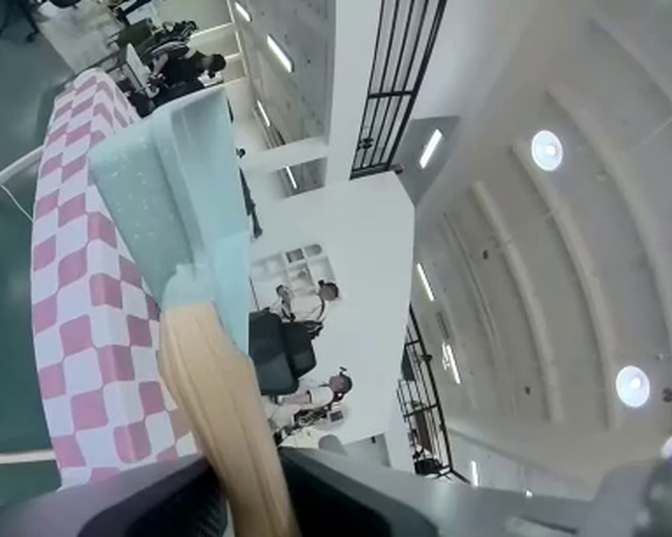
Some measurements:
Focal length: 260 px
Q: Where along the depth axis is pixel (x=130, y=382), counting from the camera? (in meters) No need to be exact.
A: Approx. 0.33 meters
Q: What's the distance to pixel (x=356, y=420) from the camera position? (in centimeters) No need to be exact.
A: Approx. 354 centimeters
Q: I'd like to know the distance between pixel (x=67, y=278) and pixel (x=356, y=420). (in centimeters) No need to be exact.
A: Approx. 399 centimeters
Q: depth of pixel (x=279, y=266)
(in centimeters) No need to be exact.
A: Approx. 404 centimeters
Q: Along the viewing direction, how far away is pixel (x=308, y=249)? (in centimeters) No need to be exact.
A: Approx. 417 centimeters
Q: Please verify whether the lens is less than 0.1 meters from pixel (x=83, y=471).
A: No
